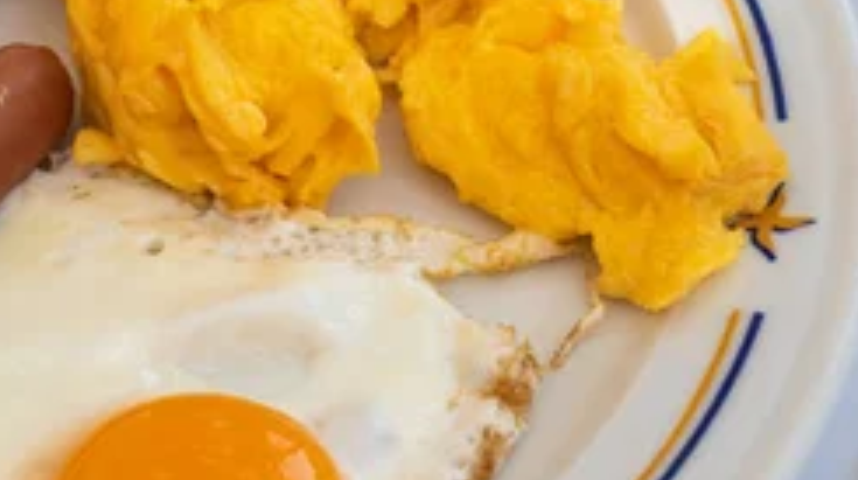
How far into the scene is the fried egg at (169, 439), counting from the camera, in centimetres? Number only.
50.3
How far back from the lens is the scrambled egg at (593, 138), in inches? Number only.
21.2
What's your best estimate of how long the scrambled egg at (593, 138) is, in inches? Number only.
2.3
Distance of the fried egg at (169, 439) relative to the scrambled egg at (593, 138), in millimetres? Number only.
82
